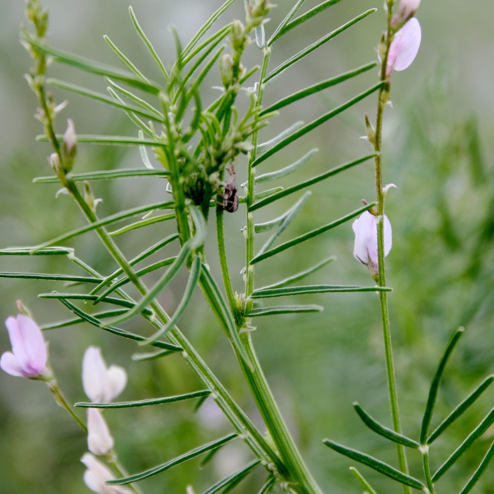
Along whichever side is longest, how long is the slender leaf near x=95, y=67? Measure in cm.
1.9
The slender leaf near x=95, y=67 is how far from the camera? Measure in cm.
14.2
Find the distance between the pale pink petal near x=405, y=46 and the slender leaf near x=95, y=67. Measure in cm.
5.1
